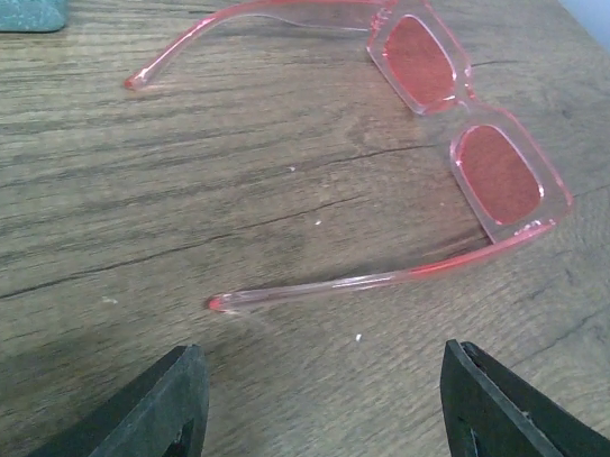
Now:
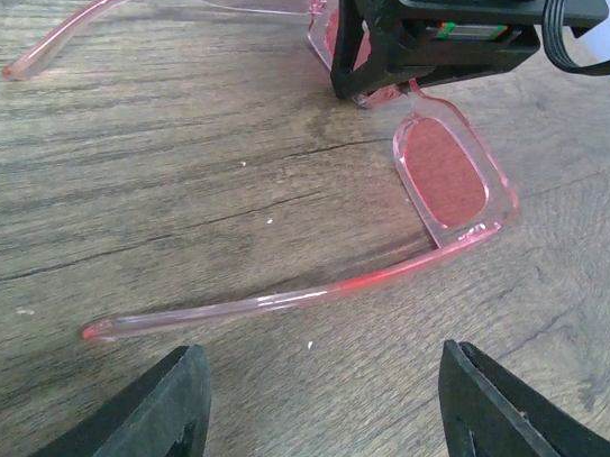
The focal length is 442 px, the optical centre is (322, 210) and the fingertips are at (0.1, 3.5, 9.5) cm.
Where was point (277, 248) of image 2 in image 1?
[326, 248]
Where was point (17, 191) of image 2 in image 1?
[97, 192]
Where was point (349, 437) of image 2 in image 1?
[397, 423]
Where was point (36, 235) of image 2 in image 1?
[115, 232]
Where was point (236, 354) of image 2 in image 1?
[293, 344]
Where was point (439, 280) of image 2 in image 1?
[475, 280]
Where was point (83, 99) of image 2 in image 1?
[149, 109]
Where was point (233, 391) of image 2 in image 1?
[291, 377]
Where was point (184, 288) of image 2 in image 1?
[245, 282]
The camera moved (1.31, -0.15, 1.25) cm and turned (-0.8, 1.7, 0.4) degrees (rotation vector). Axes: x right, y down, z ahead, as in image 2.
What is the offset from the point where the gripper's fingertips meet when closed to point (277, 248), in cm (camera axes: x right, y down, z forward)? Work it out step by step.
In image 1: (326, 248)
Lens distortion: small
Corrected for the turn = (326, 248) rotated by (0.8, -1.7, -0.4) degrees = (313, 242)
Shift in x = 313 - 277 = 36 px
Pixels from centre = 313 - 322 = -9 px
Depth = (focal length · move right - pixels from centre · move ahead) / shift = (442 · 1.31 - (-9) · 1.25) / 36 = (579.02 - (-11.25)) / 36 = 590.27 / 36 = 16.4 cm
Right of the camera = (x - centre x) · depth / focal length = (277 - 322) · 16.4 / 442 = -1.7 cm
Down from the camera = (y - centre y) · depth / focal length = (248 - 210) · 16.4 / 442 = 1.4 cm
Offset = (right, down, depth) - fingertips = (-1.7, 1.4, 16.4) - (0.1, 3.5, 9.5) = (-1.8, -2.1, 6.9) cm
Between the fingers? no
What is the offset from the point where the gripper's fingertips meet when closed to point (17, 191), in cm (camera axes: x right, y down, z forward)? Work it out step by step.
In image 1: (97, 192)
Lens distortion: small
Corrected for the turn = (97, 192) rotated by (0.8, -1.7, -0.4) degrees = (80, 187)
Shift in x = 80 - 17 = 63 px
Pixels from centre = 80 - 322 = -242 px
Depth = (focal length · move right - pixels from centre · move ahead) / shift = (442 · 1.31 - (-242) · 1.25) / 63 = (579.02 - (-302.5)) / 63 = 881.52 / 63 = 14.0 cm
Right of the camera = (x - centre x) · depth / focal length = (17 - 322) · 14.0 / 442 = -9.7 cm
Down from the camera = (y - centre y) · depth / focal length = (191 - 210) · 14.0 / 442 = -0.6 cm
Offset = (right, down, depth) - fingertips = (-9.7, -0.6, 14.0) - (0.1, 3.5, 9.5) = (-9.8, -4.1, 4.5) cm
Between the fingers? no
